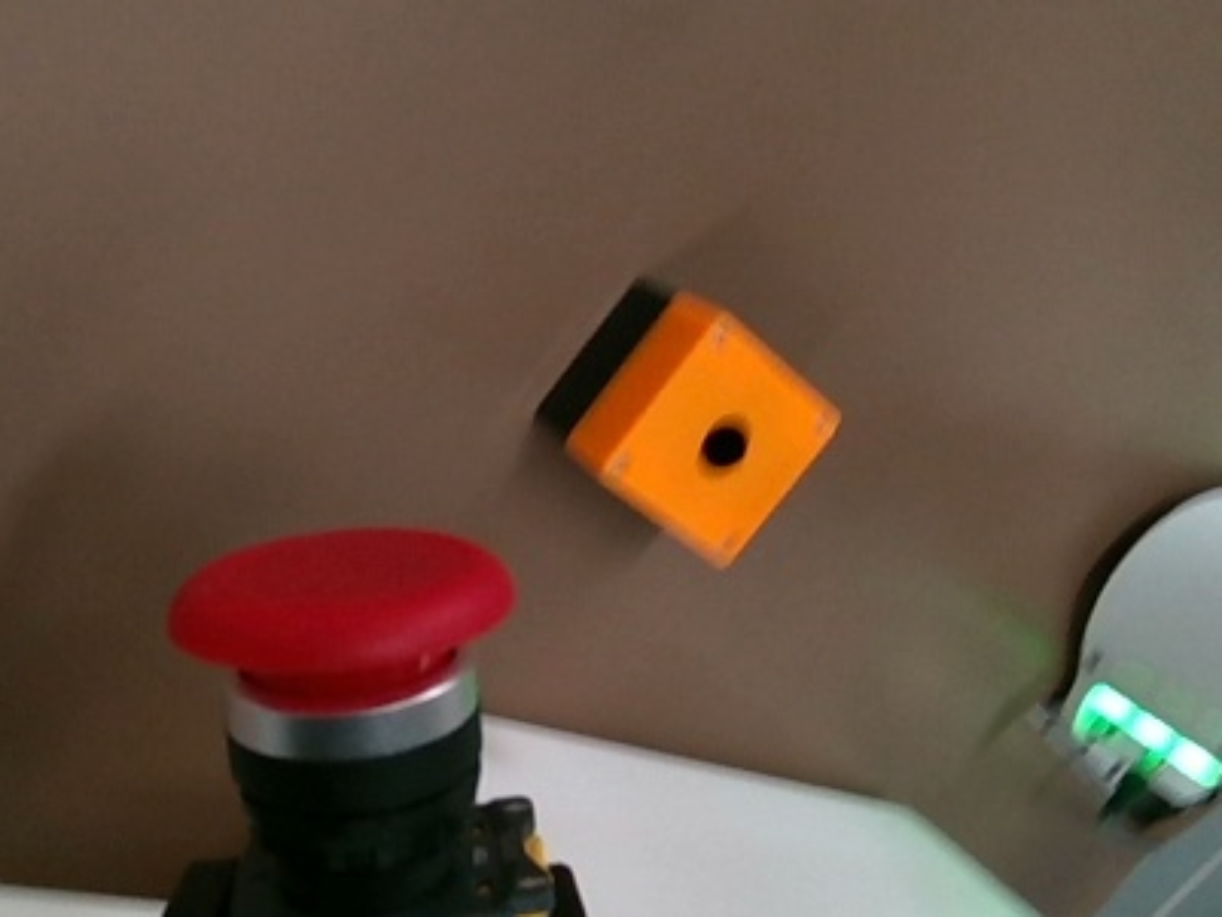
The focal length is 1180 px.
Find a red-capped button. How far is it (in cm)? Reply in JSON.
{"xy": [351, 616], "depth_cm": 12.2}
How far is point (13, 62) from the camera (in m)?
0.37
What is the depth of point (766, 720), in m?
0.60
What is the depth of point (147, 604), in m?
0.46
